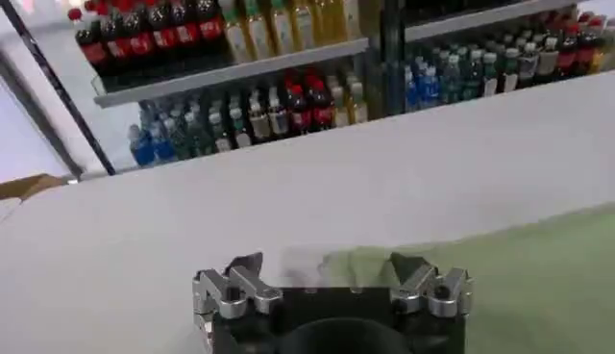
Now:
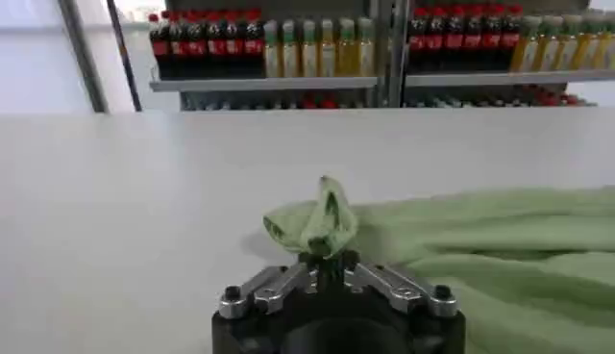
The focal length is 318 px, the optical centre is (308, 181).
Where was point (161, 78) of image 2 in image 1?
[107, 90]
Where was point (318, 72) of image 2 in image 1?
[296, 45]
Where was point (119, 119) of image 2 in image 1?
[43, 210]
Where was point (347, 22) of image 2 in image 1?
out of view
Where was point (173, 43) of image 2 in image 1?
[110, 44]
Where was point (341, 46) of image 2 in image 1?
[319, 7]
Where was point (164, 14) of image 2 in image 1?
[88, 6]
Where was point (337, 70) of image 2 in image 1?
[319, 37]
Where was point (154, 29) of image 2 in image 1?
[79, 29]
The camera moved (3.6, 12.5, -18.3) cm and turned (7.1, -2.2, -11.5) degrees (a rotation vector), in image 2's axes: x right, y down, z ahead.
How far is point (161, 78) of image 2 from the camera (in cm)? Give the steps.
Same point in image 1: (107, 90)
Lens distortion: small
Without the rotation = (107, 90) rotated by (-7.1, 2.2, 11.5) degrees = (147, 98)
Parallax in y = 98 - 78 = 20 px
Pixels from centre = 98 - 181 = -83 px
Depth = (focal length · move down - pixels from centre · move ahead) / parallax = (318 · 12.5 - (-83) · (-18.3)) / 20 = (3975 - 1518.9) / 20 = 2456.1 / 20 = 122.8 cm
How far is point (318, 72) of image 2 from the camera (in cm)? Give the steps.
Same point in image 1: (296, 45)
Lens distortion: small
Without the rotation = (296, 45) rotated by (-7.1, 2.2, 11.5) degrees = (331, 91)
Parallax in y = 91 - 72 = 19 px
Pixels from centre = 91 - 181 = -90 px
Depth = (focal length · move down - pixels from centre · move ahead) / parallax = (318 · 12.5 - (-90) · (-18.3)) / 19 = (3975 - 1647) / 19 = 2328 / 19 = 122.5 cm
